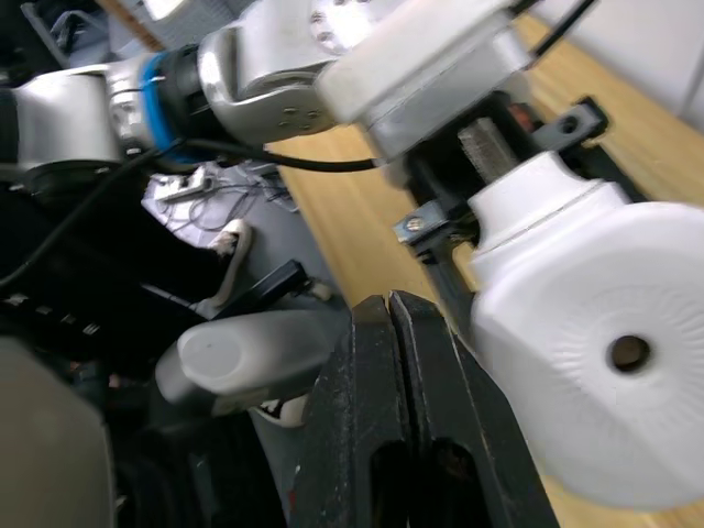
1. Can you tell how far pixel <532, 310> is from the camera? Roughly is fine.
approx. 0.09 m
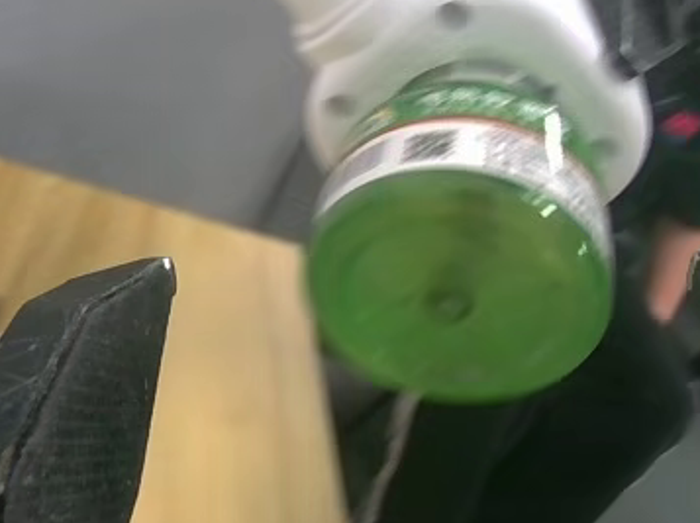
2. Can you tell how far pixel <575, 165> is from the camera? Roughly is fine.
approx. 0.12 m
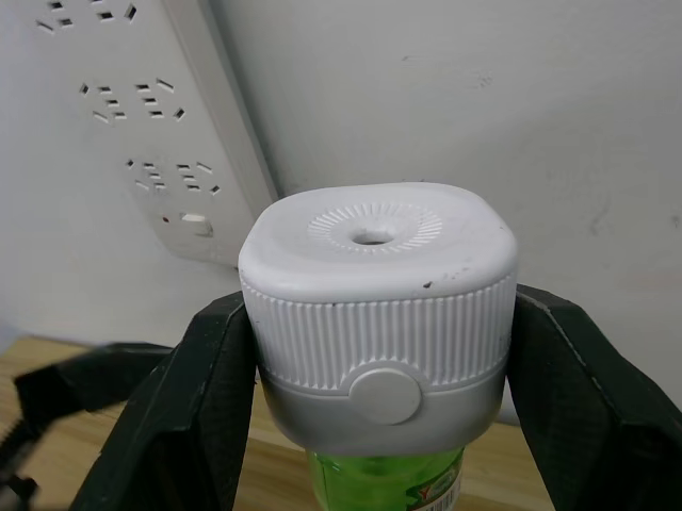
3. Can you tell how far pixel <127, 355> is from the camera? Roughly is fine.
approx. 0.17 m
